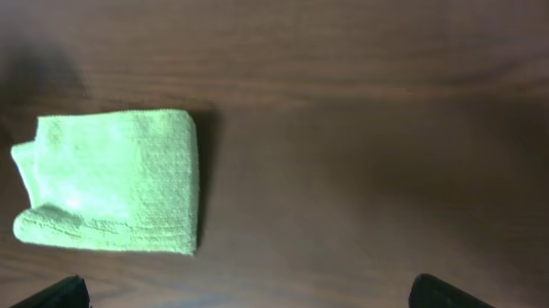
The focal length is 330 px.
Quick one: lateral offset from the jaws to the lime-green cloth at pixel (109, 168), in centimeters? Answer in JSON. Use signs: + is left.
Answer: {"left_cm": 11.7}
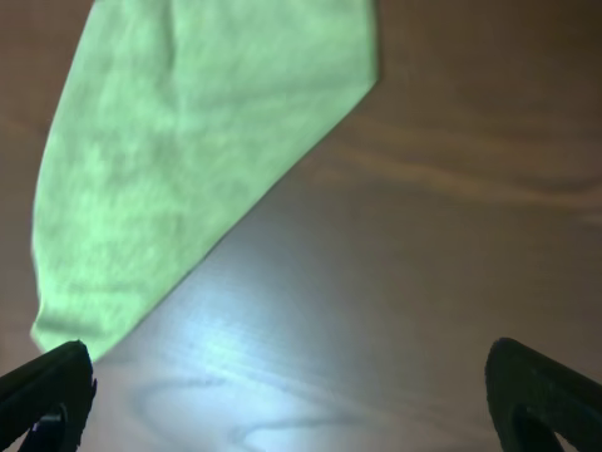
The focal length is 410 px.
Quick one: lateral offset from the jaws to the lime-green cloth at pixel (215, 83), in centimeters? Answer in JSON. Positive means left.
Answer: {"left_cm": 5.4}
